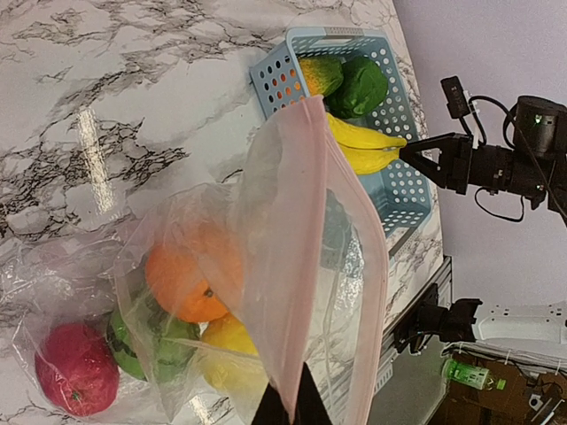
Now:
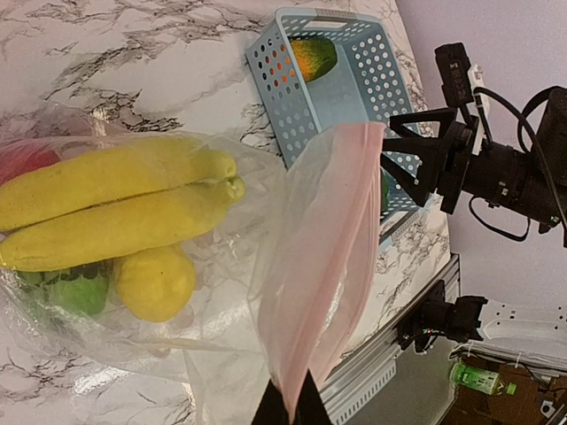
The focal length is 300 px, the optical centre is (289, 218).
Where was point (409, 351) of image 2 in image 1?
[405, 353]
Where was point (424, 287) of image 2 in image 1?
[419, 292]
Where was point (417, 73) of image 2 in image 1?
[415, 80]
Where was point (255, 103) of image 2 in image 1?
[260, 126]
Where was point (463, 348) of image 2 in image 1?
[455, 345]
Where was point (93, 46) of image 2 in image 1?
[89, 71]
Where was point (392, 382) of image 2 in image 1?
[389, 383]
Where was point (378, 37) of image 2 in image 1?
[383, 52]
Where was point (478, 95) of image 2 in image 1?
moved
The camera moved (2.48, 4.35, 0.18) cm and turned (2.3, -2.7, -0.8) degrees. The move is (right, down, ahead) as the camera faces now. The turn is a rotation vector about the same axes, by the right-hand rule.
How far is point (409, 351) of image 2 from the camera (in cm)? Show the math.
In image 1: (405, 353)
Lens distortion: too large to triangulate
Depth by eye: about 55.5 cm
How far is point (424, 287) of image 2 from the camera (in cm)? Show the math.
In image 1: (419, 292)
Lens distortion: too large to triangulate
Depth by eye: about 58.6 cm
